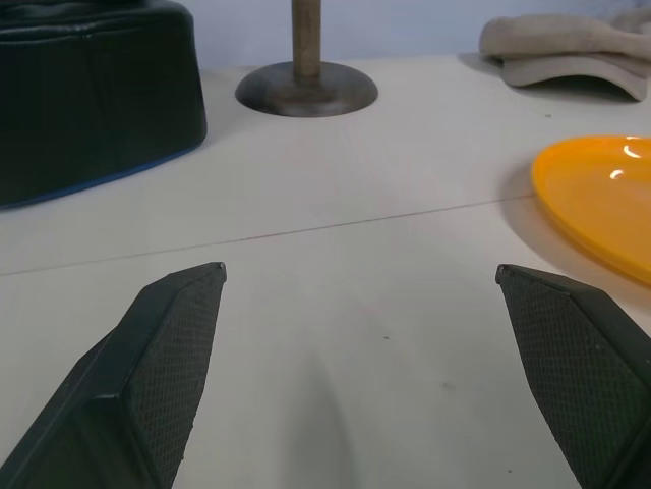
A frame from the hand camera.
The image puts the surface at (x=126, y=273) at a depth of 22.6 cm.
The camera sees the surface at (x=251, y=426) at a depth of 15.6 cm.
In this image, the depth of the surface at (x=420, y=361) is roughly 17.8 cm.
